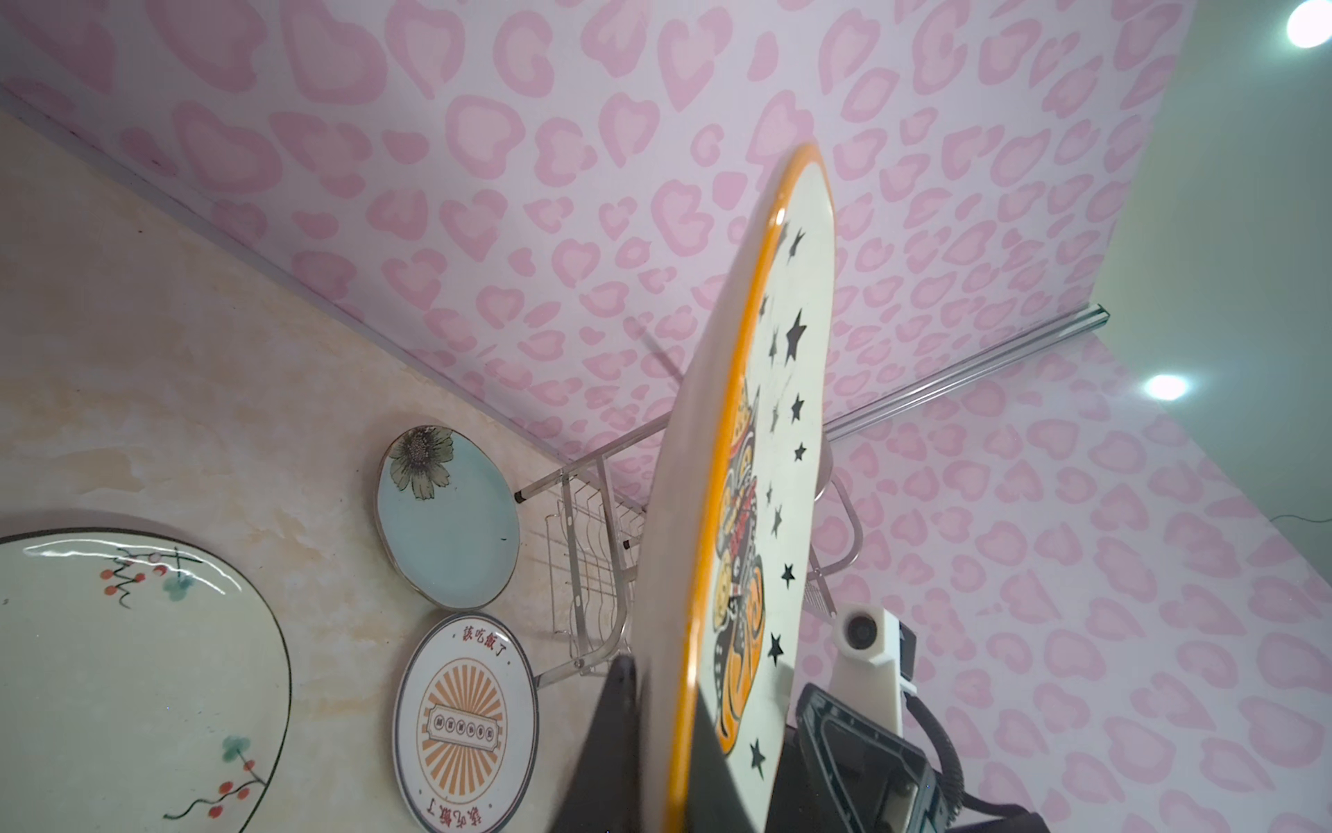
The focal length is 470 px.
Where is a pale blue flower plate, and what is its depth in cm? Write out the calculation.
Pixel: (445, 515)
Opposite edges: (413, 428), (480, 607)
Span in the image = √((480 − 413)² + (607 − 428)²) = 191 px
Physical span ≈ 19.7 cm
Distance = focal length × physical span / span in the image = 470 × 19.7 / 191 = 48.5 cm
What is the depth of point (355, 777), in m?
0.354
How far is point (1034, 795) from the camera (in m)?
0.672
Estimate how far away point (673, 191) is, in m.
0.528
